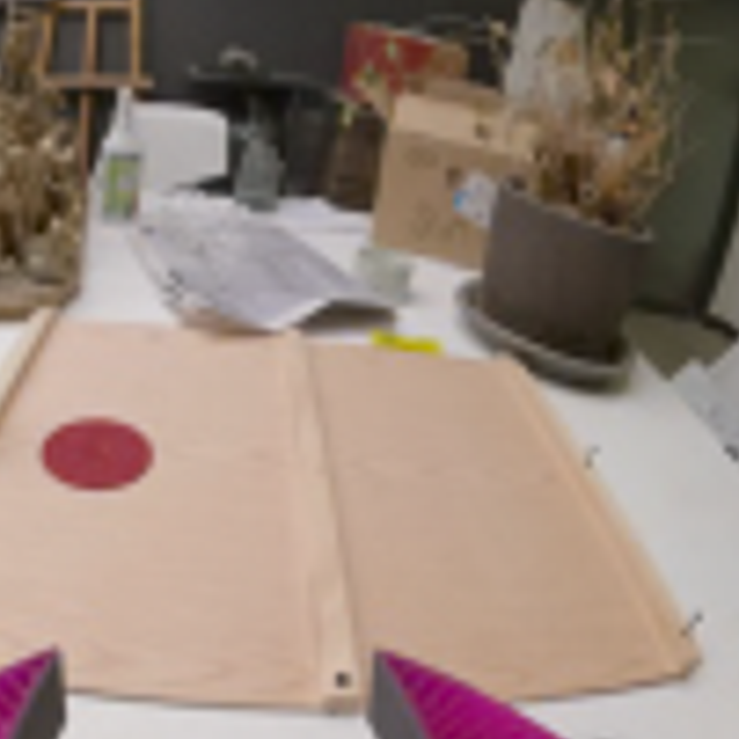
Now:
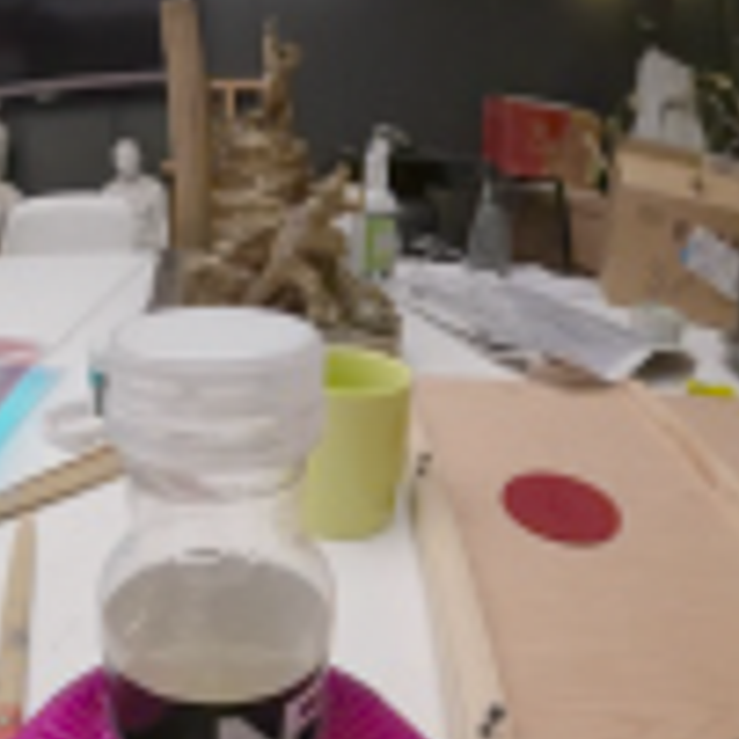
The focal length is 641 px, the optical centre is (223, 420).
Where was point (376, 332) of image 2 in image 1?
[41, 282]
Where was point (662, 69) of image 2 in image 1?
[550, 9]
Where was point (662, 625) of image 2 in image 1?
[104, 571]
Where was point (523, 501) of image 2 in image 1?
[62, 443]
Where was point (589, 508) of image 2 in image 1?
[123, 456]
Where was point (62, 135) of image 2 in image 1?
out of view
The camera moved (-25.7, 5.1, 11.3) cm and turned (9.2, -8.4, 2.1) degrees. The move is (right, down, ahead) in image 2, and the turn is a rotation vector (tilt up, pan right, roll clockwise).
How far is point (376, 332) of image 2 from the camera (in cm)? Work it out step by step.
Same point in image 1: (41, 282)
Lens distortion: too large to triangulate
Depth ≈ 62.5 cm
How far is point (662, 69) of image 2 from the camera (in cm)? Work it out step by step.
Same point in image 1: (550, 9)
Lens distortion: too large to triangulate
Depth ≈ 173.8 cm
